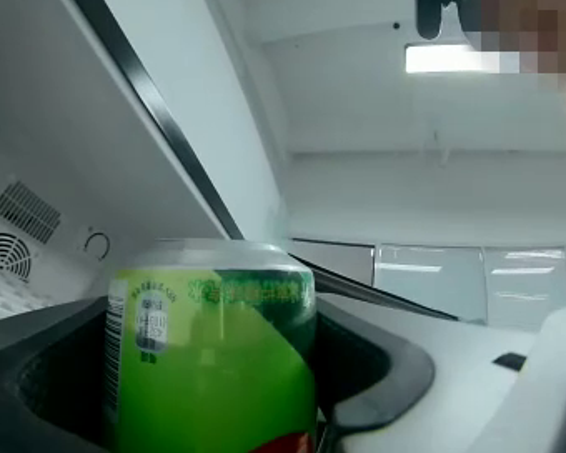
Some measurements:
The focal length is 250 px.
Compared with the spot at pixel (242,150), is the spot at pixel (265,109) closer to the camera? no
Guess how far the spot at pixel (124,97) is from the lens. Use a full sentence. The spot at pixel (124,97) sits 0.12 meters from the camera.
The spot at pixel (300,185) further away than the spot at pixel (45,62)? yes
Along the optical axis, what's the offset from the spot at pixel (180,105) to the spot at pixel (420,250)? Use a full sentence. With the spot at pixel (180,105) set to zero depth, the spot at pixel (420,250) sits at 1.72 meters.
